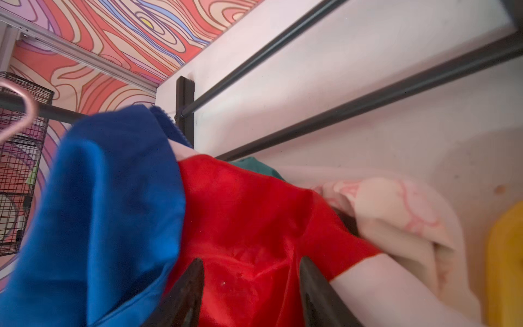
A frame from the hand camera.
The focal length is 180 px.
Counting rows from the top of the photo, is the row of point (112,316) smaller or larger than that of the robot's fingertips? larger
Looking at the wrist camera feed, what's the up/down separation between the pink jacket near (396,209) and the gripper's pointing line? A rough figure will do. 1 inch up
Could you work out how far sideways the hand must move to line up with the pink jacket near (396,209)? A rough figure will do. 3 inches right
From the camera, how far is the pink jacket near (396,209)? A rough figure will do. 4 inches
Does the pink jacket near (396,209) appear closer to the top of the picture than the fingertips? yes
